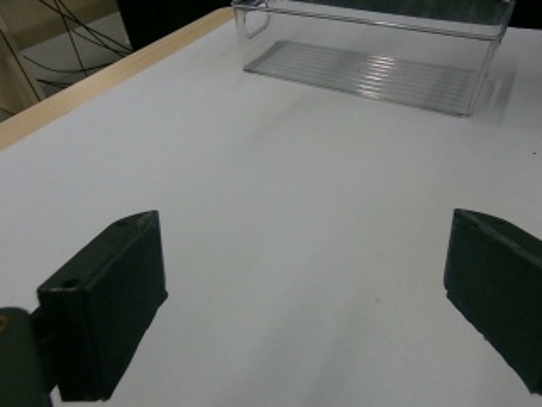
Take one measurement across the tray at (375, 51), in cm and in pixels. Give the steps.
Actual span ≈ 24.7 cm
Edge pixels: (243, 58), (490, 58)
Span in pixels = 490 - 243 = 247 px
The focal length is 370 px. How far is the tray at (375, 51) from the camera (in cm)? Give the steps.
Distance from the camera = focal length · actual span / span in pixels = 370 · 24.7 / 247 = 37.0 cm
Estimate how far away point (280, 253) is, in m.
0.237
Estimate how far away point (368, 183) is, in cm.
28.0
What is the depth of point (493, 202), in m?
0.257
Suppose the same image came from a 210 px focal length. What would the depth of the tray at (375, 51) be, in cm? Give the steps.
Distance from the camera = focal length · actual span / span in pixels = 210 · 24.7 / 247 = 21.0 cm
